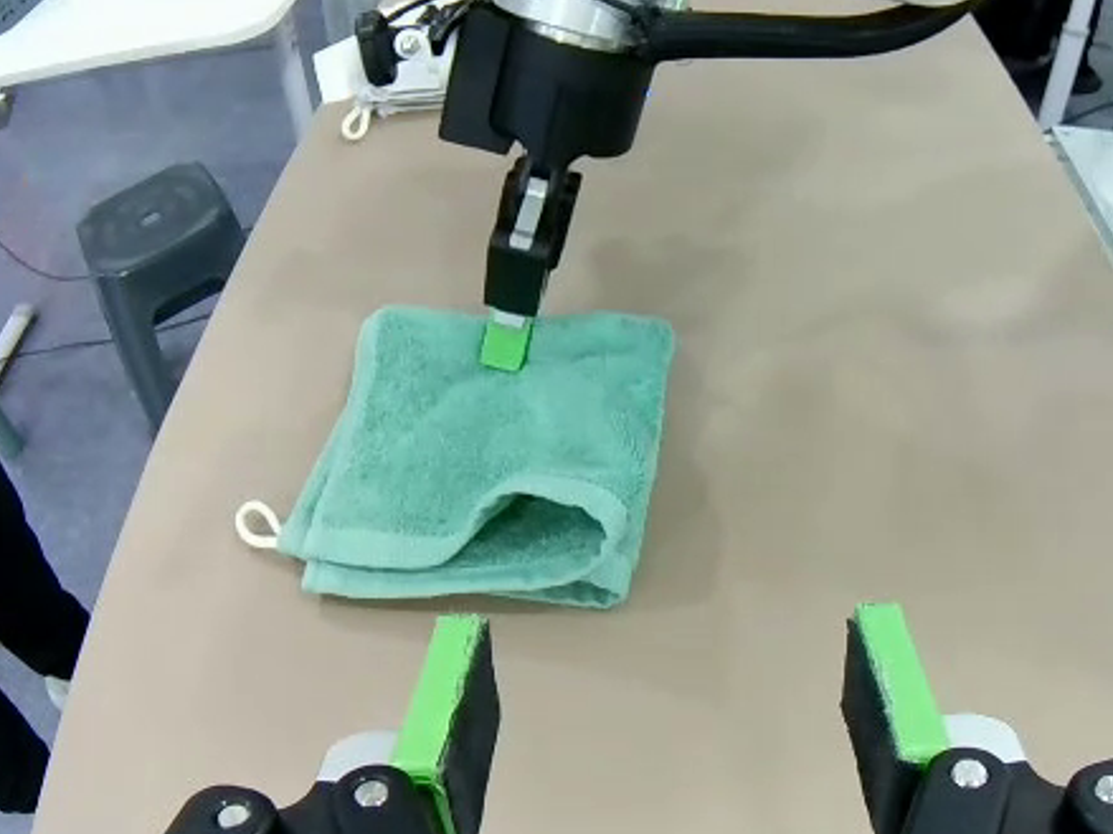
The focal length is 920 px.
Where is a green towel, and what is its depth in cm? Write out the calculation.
Location: (465, 477)
Endpoints: (326, 449), (656, 463)
Apparent size = sqrt((656 - 326)^2 + (463 - 449)^2) = 330 px
Actual size ≈ 17.3 cm
Depth = focal length * actual size / apparent size = 920 * 17.3 / 330 = 48.2 cm
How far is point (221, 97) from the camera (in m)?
2.522
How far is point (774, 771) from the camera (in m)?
0.360
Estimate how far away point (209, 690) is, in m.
0.373
